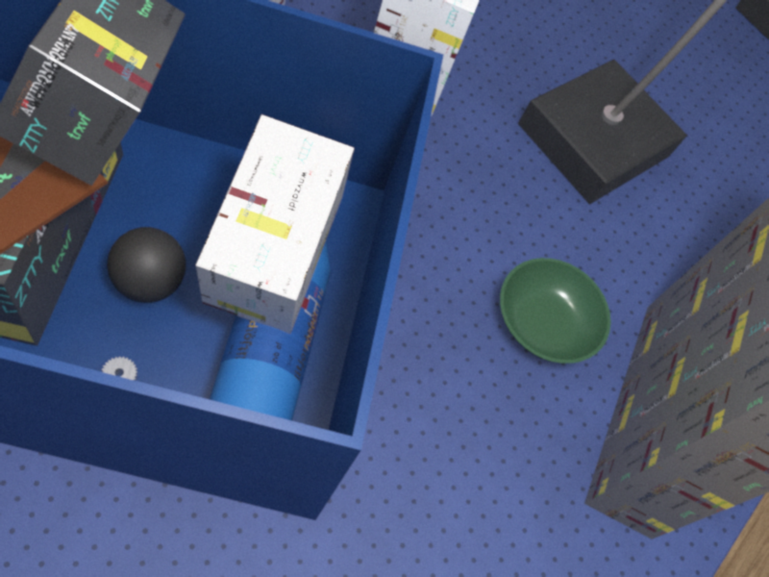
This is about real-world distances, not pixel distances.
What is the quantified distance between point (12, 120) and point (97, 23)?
80mm

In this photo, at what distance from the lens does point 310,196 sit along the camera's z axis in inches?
20.93

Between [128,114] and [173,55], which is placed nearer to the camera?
[128,114]

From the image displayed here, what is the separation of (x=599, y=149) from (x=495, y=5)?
22.6 centimetres

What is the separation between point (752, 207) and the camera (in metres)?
0.819

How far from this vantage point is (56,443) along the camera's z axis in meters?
0.536

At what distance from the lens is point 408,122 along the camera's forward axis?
0.645 m

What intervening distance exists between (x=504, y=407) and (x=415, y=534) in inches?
5.01

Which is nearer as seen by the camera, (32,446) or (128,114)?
(128,114)

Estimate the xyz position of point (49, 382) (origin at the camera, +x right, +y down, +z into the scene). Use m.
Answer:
(-0.178, 0.050, 0.435)

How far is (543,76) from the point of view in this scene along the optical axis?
842 mm

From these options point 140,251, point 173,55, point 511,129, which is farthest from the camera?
point 511,129

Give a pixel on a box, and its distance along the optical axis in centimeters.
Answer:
(273, 224), 52.1 centimeters

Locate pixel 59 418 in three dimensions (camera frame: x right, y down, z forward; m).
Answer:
(-0.194, 0.078, 0.488)

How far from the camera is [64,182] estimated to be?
0.550 metres

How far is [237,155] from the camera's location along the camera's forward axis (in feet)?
2.330

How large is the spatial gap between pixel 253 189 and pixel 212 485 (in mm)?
200

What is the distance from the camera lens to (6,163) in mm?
554
